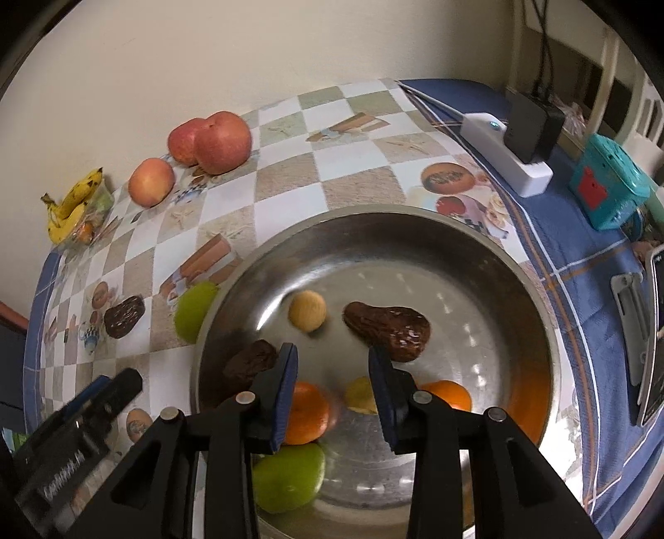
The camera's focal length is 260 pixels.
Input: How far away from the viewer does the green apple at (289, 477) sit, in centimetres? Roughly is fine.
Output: It's about 11 cm away.
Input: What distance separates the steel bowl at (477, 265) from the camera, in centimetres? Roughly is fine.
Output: Maybe 15 cm.
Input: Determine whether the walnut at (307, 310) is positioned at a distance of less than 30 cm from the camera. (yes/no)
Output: yes
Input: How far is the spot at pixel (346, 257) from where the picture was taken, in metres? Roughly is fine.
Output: Looks like 0.18 m.
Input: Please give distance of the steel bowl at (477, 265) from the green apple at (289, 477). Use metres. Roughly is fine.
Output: About 0.17 m, straight-line.
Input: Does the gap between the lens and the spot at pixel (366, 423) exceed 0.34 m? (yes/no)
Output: no
